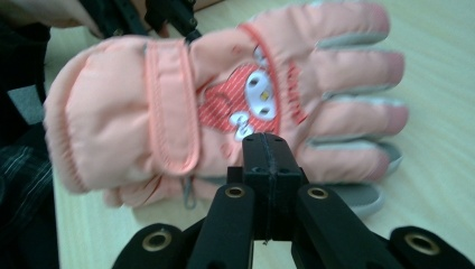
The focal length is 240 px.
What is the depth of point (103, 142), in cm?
9.4
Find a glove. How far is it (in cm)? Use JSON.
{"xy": [185, 107], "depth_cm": 9.7}
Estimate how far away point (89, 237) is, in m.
0.185
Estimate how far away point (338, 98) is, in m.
0.139
